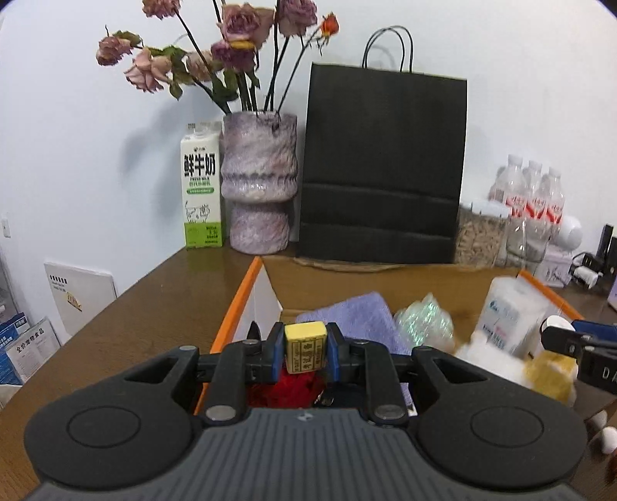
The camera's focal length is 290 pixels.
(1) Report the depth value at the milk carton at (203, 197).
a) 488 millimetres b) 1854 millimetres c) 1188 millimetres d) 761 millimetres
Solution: a
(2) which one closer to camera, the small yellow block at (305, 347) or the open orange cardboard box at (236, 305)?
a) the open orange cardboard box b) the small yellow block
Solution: b
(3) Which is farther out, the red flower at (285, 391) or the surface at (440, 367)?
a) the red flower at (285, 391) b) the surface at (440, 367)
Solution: a
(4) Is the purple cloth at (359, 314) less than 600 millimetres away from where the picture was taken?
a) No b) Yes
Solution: b
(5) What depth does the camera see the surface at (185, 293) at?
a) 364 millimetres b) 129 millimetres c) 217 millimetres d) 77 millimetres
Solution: a
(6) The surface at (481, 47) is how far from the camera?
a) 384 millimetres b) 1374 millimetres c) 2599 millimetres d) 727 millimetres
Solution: a
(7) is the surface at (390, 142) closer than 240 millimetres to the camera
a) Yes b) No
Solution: b
